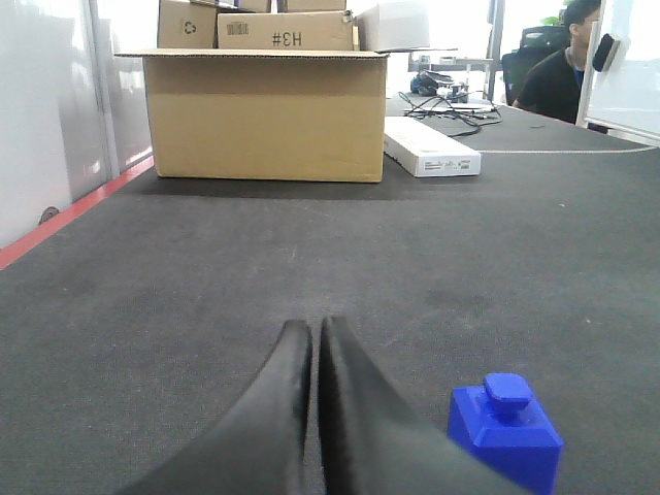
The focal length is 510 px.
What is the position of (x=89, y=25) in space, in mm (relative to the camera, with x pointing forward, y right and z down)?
(963, -430, -377)

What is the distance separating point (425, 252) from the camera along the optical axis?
0.66 meters

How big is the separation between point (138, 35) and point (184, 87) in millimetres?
383

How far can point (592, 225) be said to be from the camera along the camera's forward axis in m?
0.76

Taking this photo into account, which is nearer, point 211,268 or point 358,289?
point 358,289

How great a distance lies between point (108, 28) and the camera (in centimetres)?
104.9

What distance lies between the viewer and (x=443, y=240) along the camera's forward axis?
27.34 inches

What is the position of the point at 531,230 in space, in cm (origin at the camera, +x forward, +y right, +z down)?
(73.8, 30.7, 0.7)

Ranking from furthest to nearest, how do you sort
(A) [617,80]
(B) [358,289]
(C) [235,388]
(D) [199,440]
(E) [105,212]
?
1. (A) [617,80]
2. (E) [105,212]
3. (B) [358,289]
4. (C) [235,388]
5. (D) [199,440]

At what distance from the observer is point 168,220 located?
2.527 feet

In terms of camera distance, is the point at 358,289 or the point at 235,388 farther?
the point at 358,289

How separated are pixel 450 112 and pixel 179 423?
1.86 meters

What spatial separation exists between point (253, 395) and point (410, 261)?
557mm

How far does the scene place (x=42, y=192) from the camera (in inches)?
31.67

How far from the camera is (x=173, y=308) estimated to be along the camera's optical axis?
51.1 cm

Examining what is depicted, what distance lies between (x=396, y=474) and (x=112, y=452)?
12.93 inches

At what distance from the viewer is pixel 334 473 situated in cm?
7.4

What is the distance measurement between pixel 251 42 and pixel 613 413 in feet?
2.64

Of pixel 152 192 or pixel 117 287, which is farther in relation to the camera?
pixel 152 192

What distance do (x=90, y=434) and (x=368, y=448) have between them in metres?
0.34

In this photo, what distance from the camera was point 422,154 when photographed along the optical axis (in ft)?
3.41

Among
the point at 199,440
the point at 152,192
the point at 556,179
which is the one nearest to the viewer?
the point at 199,440

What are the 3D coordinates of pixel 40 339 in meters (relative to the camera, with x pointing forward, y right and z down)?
(0.459, -0.248, 0.102)
